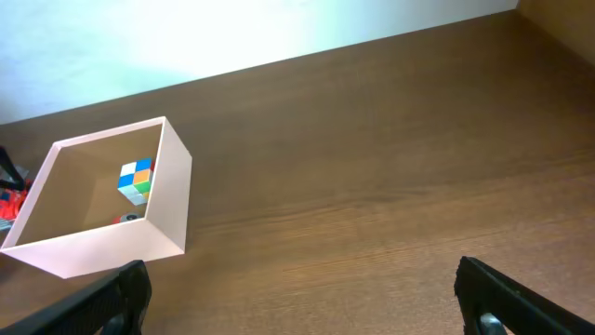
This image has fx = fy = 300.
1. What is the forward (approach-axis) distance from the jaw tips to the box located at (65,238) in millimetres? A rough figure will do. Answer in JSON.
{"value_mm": 215}
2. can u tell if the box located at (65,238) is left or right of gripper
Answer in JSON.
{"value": "left"}
